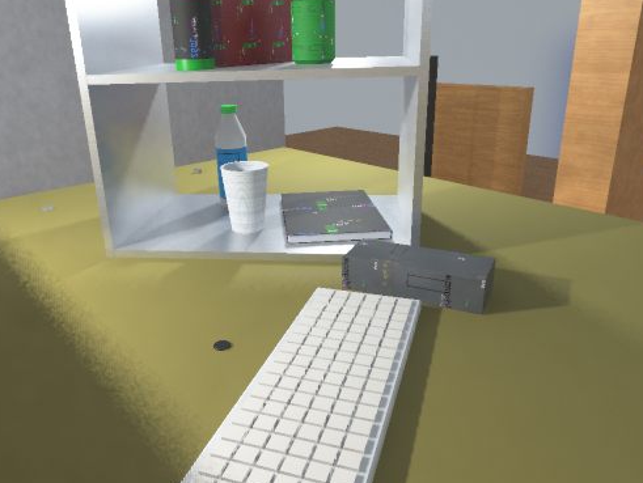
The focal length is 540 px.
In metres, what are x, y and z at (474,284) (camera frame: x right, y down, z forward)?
(0.177, 0.050, 0.642)

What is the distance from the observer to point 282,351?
548 mm

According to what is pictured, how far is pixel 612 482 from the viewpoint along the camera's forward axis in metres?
0.414

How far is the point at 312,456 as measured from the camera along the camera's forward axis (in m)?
0.415

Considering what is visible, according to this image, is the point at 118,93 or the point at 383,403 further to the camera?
the point at 118,93

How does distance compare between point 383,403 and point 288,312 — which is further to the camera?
point 288,312

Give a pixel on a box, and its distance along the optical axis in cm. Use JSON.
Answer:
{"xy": [419, 274], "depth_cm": 66.8}

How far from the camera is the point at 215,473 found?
0.393 m

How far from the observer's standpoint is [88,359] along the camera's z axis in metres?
0.562

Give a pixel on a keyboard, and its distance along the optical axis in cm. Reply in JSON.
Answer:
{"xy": [307, 428], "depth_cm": 43.9}

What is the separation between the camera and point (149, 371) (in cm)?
54.3

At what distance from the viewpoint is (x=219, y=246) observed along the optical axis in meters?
0.832

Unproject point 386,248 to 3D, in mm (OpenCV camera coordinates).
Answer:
(87, 9, 732)

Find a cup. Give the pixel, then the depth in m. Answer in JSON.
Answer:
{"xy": [246, 194], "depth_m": 0.856}

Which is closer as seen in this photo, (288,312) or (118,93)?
(288,312)

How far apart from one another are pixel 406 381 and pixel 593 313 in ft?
0.888

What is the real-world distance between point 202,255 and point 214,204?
24.5 cm

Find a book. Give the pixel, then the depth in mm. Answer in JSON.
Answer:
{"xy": [333, 217], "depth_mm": 912}

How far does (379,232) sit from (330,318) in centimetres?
27.5

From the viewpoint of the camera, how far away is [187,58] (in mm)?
754

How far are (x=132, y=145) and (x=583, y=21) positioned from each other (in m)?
1.304
